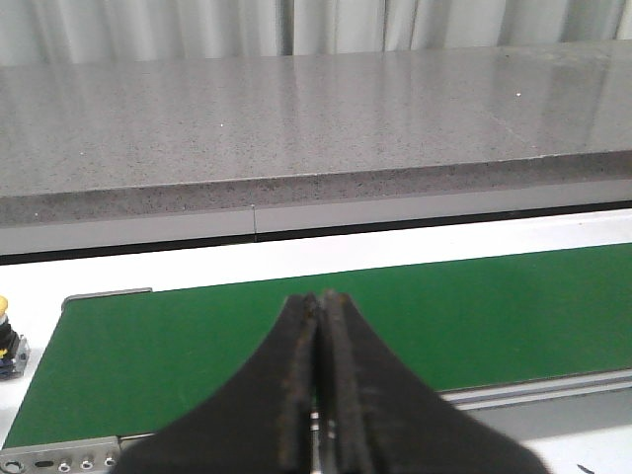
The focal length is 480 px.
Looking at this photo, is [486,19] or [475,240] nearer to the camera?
[475,240]

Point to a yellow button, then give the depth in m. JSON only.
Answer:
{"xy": [2, 305], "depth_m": 0.429}

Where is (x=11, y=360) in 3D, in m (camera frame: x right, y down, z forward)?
(-0.276, 0.132, 0.440)

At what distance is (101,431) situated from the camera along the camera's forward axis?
1.072 feet

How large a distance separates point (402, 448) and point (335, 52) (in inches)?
45.97

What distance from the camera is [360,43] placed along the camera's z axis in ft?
3.76

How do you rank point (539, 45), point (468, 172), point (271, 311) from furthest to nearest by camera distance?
point (539, 45) > point (468, 172) > point (271, 311)

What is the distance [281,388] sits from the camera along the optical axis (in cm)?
7.5

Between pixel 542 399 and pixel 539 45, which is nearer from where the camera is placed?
pixel 542 399

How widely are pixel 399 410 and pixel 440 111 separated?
2.486 ft

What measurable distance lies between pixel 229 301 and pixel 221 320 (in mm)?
23

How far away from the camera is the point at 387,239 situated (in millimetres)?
637

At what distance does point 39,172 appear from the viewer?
1.976 ft

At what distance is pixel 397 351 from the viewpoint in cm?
38.1

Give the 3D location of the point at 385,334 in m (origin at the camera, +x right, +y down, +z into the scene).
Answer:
(0.056, 0.097, 0.397)

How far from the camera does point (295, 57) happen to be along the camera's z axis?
1113 mm

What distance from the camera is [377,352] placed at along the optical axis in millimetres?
88

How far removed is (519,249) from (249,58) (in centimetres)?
75.7
